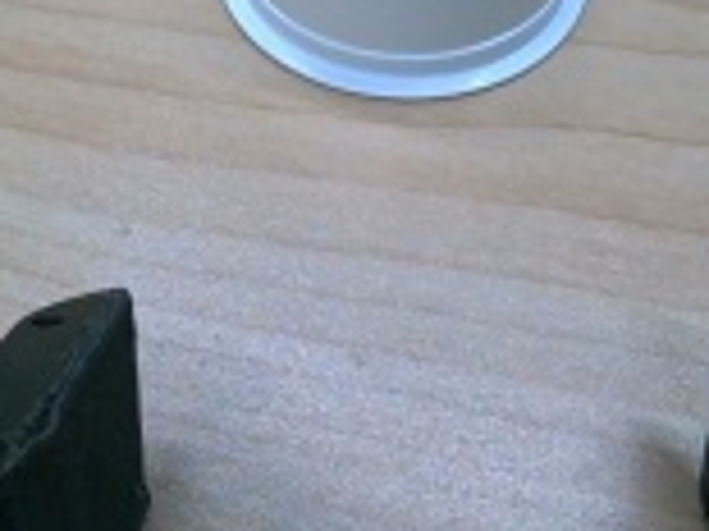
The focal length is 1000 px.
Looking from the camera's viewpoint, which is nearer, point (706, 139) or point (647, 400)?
point (647, 400)

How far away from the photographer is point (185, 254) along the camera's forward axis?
4.77 inches

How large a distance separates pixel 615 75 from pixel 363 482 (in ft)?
0.22

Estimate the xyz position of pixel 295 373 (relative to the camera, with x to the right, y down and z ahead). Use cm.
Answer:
(-0.7, 1.2, 11.3)

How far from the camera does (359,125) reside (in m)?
0.13

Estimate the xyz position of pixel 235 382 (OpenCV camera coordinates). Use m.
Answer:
(-0.013, 0.013, 0.112)

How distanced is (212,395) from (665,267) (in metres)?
0.06

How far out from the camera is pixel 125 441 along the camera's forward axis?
0.09 metres

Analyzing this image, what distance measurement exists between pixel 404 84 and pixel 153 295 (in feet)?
0.14

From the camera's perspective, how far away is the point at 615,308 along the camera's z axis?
118 millimetres

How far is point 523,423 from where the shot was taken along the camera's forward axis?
0.11 metres

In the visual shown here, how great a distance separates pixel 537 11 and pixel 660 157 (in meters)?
0.03

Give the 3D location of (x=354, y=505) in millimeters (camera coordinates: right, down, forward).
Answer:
(0, 26, 104)

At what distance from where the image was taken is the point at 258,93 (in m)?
0.14

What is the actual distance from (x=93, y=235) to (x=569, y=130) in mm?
63

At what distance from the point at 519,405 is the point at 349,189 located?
35mm

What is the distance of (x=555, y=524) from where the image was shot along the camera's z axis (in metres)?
0.10

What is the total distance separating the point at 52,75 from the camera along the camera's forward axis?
0.14 m

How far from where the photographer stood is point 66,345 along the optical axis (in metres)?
0.08
